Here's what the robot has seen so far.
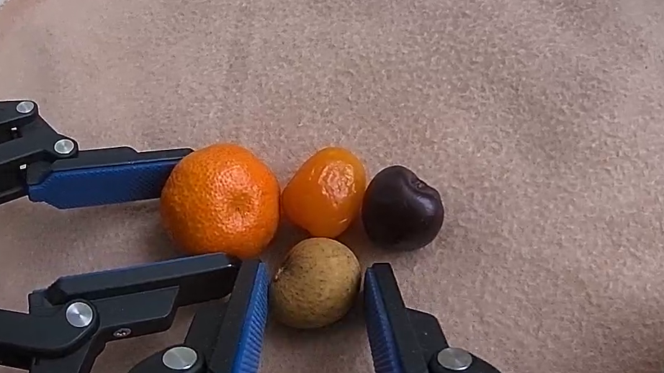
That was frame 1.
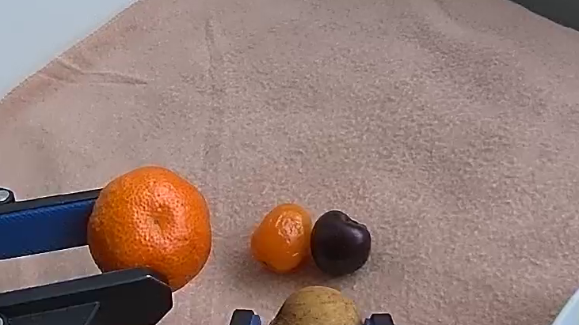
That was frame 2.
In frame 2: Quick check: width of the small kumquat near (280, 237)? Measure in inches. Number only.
0.9
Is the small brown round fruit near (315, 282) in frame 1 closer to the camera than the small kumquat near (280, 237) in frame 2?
yep
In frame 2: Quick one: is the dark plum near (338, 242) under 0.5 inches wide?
nope
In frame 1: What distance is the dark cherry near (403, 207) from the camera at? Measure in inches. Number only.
4.7
